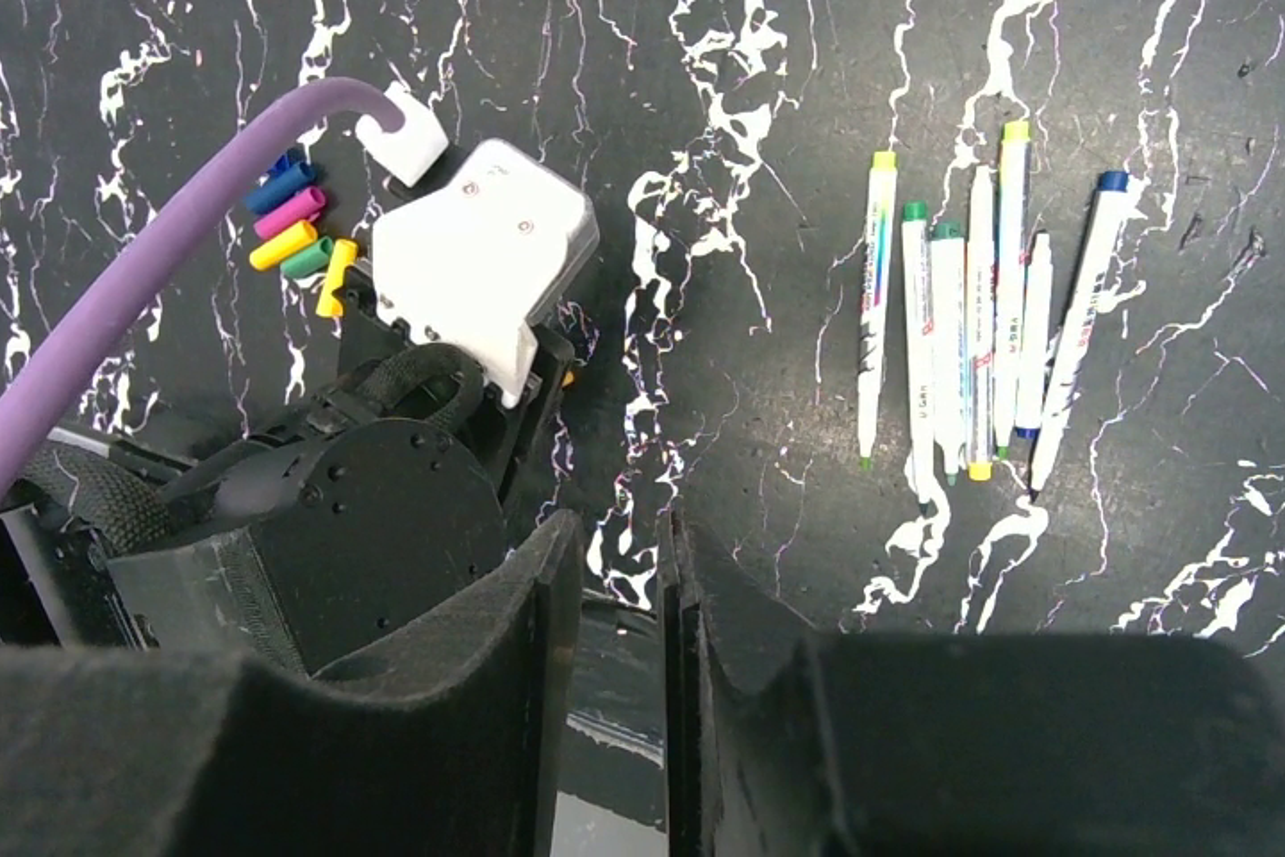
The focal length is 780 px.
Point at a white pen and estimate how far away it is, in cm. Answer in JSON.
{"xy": [1109, 209], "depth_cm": 29.3}
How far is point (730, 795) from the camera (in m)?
0.060
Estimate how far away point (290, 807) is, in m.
0.042
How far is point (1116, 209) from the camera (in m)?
0.292
